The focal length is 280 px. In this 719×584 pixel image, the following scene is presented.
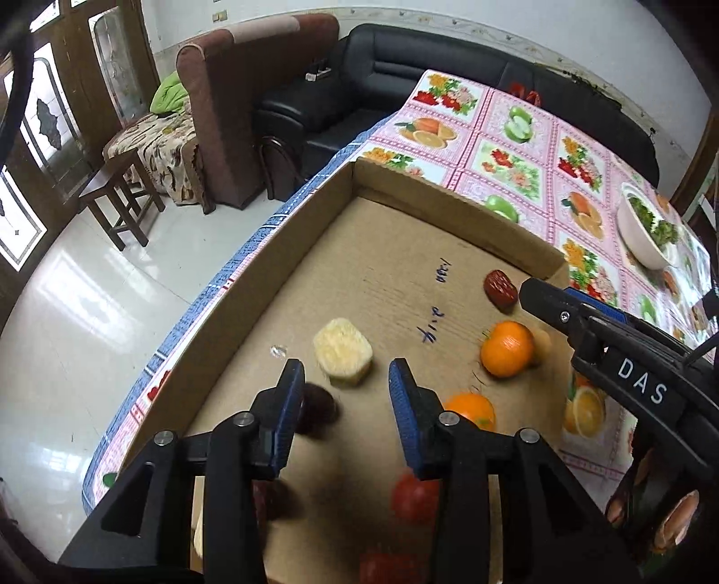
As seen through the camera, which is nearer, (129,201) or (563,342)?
(563,342)

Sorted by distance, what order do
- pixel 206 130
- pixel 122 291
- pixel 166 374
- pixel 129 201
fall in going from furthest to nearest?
pixel 129 201, pixel 122 291, pixel 206 130, pixel 166 374

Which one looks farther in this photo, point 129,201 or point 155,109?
point 155,109

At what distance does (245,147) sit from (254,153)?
7.3cm

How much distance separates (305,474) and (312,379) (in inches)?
2.28

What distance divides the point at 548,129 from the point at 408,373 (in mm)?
473

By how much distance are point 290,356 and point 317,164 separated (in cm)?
109.9

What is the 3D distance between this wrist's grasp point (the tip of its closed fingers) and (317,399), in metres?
0.024

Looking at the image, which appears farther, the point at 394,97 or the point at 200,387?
the point at 394,97

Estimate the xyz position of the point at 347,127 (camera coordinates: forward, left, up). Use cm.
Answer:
(106.6, -0.5, 73.5)

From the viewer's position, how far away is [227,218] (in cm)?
135.8

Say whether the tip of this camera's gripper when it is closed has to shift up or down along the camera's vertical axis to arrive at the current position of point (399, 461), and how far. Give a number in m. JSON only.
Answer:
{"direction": "down", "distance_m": 0.060}

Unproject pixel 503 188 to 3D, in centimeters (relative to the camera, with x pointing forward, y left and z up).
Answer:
(26.5, -18.2, 12.2)

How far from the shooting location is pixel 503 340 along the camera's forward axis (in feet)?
0.470

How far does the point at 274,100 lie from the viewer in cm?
96.2

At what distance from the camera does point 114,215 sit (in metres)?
1.423

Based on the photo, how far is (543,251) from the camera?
0.603 ft

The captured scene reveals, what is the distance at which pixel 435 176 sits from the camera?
10.60 inches

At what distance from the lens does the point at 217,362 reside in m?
0.154

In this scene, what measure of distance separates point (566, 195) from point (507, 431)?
32.9 centimetres

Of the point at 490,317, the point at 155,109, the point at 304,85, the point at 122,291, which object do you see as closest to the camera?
the point at 490,317

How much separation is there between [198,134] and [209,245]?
1.854 ft

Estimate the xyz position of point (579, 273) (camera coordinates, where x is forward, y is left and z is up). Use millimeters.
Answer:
(211, -241, 22)

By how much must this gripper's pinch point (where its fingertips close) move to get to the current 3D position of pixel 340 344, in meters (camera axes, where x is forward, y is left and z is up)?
(0.013, 0.003, 0.009)

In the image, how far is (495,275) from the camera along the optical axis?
0.184 m

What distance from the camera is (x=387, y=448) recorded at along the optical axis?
0.459 feet

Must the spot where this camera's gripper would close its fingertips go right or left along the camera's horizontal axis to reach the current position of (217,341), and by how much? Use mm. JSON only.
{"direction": "left", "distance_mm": 76}
